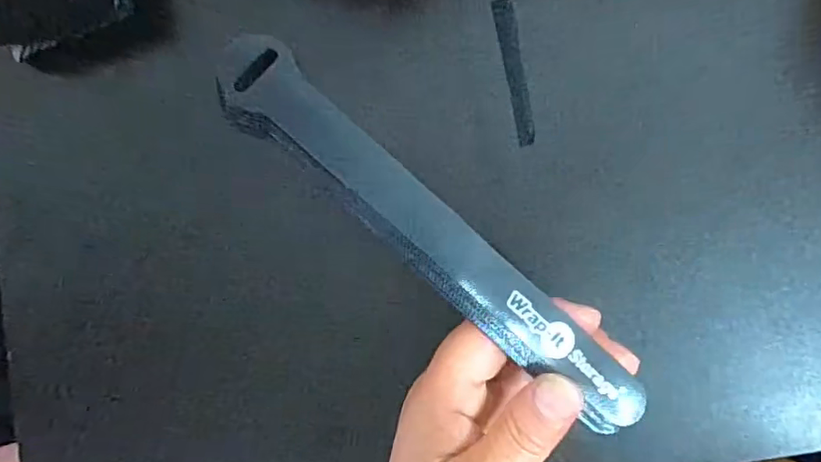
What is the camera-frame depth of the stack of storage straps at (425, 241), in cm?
21.6
